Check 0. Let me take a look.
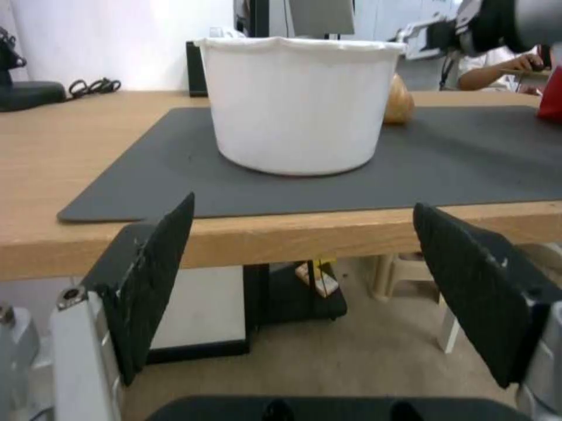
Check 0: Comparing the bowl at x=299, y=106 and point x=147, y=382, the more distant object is point x=147, y=382.
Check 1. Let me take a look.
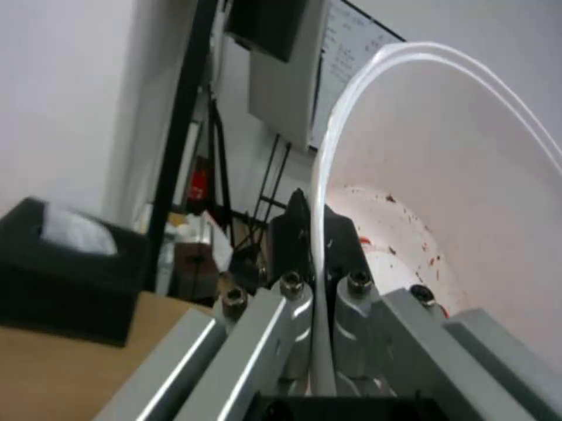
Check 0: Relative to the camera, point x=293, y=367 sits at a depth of 108.2 centimeters.
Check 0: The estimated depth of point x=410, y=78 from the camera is 306.2 centimeters.
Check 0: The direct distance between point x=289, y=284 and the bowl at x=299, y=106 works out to 115.4 centimeters.
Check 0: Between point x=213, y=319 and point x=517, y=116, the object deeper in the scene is point x=213, y=319.
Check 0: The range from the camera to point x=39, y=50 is 73.8 centimeters.
